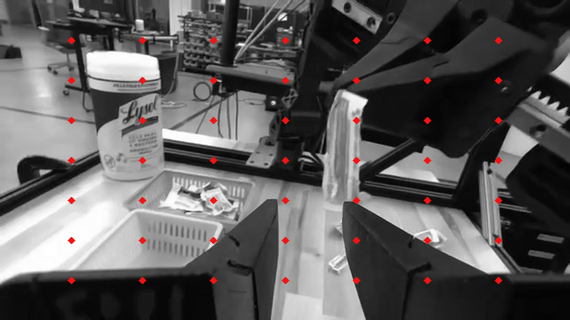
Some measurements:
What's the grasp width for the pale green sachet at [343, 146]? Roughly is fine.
12mm.
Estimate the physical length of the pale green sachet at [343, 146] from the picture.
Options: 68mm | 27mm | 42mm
42mm
